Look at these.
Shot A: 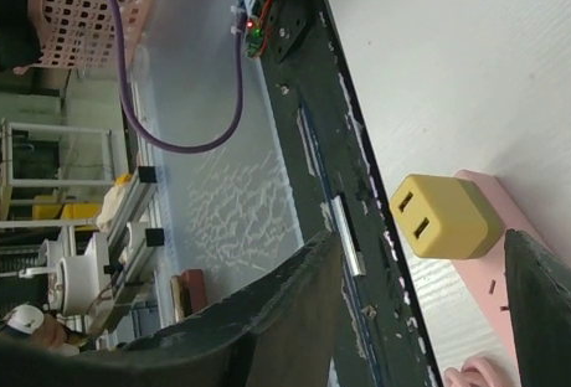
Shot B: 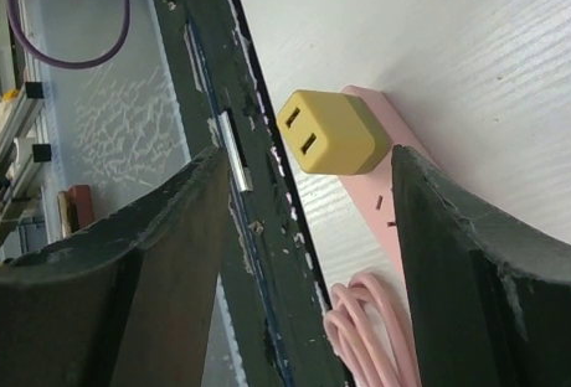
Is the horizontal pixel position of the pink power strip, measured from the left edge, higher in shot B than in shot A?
no
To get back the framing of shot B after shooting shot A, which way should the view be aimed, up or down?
down
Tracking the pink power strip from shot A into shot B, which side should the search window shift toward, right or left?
left
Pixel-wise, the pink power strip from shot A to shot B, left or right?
left
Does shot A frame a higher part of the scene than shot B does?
yes
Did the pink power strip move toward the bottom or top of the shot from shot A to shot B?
top
